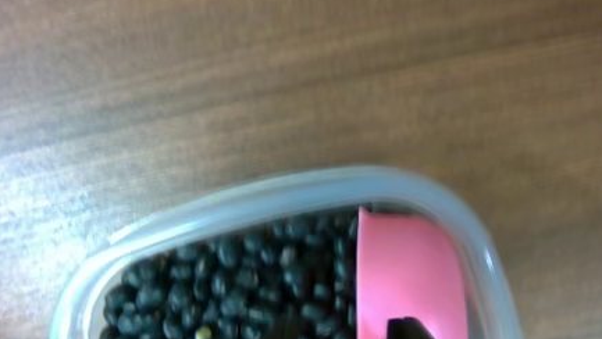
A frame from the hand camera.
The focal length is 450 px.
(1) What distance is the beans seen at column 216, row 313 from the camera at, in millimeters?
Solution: It's about 169 mm away.
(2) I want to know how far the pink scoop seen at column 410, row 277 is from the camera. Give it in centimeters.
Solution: The pink scoop seen at column 410, row 277 sits about 14.7 cm away.
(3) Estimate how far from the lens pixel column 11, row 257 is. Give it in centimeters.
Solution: I'd say 25.5 cm.
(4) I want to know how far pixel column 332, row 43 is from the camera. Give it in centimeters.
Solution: 22.7 cm or so.
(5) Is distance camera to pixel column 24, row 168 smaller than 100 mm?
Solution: no
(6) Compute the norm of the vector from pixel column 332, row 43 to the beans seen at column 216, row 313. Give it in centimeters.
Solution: Close to 13.8 cm.
